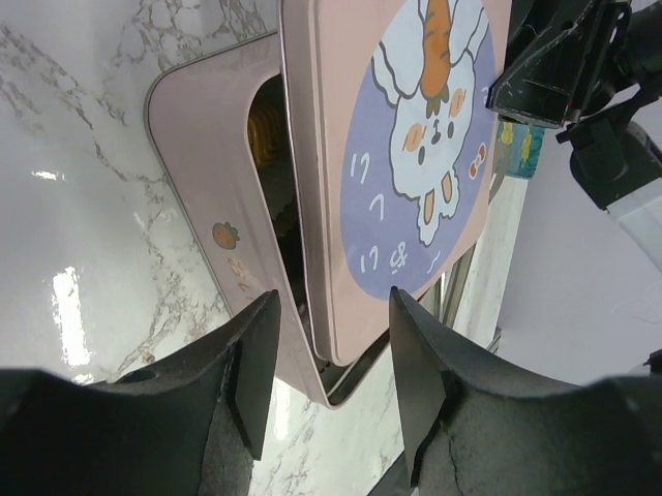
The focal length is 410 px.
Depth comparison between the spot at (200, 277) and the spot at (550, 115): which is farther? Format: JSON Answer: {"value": "spot at (550, 115)"}
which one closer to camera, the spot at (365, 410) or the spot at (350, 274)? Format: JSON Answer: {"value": "spot at (350, 274)"}
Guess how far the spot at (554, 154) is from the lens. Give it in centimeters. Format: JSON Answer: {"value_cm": 72.9}
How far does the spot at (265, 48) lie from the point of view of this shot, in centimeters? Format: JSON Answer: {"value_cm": 16.5}
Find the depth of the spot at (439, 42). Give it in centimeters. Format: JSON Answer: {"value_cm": 18.5}
